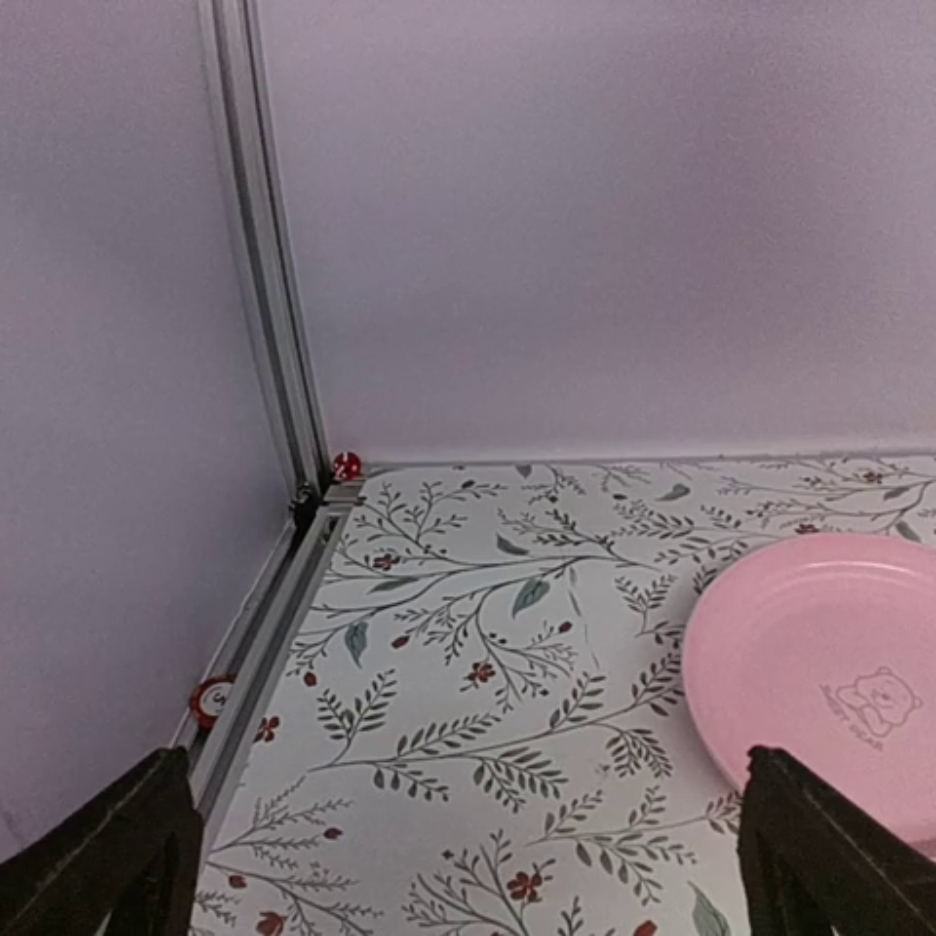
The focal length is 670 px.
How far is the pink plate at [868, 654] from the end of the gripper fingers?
272mm
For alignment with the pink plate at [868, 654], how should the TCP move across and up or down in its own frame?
197mm right, 118mm down
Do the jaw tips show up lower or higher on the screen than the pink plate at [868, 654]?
lower
